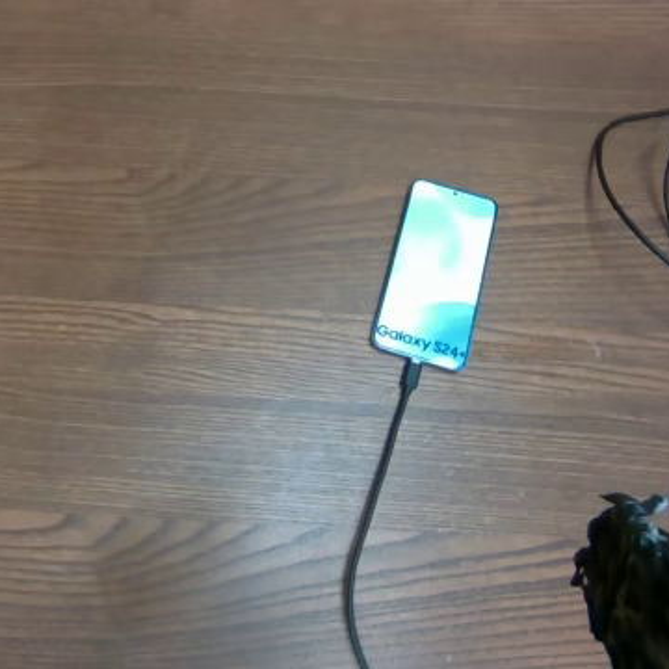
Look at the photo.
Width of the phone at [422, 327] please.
7.3 centimeters
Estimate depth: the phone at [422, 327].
Estimated at 47.4 centimeters.
